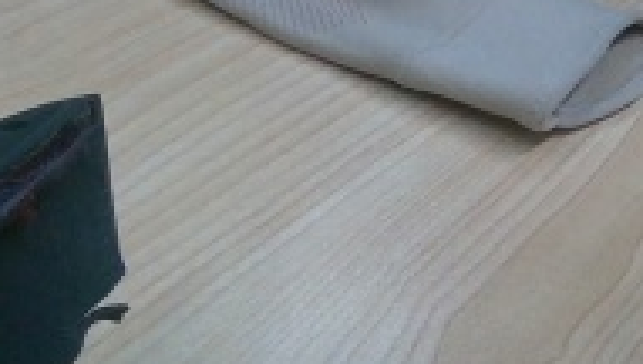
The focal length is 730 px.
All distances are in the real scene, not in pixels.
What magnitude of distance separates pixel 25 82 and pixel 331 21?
3.79 inches

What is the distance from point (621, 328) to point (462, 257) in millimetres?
38

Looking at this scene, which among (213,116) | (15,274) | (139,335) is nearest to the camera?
(15,274)

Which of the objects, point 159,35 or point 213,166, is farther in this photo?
point 159,35

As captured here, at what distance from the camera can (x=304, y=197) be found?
18.8 centimetres

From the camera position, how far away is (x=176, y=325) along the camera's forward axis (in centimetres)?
15.9

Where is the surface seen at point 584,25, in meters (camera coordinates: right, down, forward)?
(0.085, -0.050, 0.227)

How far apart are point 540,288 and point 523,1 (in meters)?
0.11

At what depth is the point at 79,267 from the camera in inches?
3.47

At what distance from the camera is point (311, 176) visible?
0.19 metres

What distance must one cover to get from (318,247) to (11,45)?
0.423ft

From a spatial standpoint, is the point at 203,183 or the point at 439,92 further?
the point at 439,92

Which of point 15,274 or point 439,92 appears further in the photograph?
point 439,92

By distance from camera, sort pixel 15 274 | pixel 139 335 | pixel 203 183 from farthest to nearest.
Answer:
pixel 203 183 > pixel 139 335 > pixel 15 274

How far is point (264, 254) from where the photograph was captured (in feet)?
0.57

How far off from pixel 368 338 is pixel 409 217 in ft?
0.12

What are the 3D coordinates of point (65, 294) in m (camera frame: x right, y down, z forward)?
(-0.028, 0.012, 0.085)

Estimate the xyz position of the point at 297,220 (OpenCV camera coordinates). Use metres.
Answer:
(-0.005, 0.009, 0.182)

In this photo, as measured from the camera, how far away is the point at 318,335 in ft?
0.52

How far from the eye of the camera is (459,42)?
0.742 ft

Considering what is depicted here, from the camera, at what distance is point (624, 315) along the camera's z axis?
161 mm

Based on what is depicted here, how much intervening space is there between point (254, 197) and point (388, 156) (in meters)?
0.04

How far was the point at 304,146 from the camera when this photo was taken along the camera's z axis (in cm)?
20.2
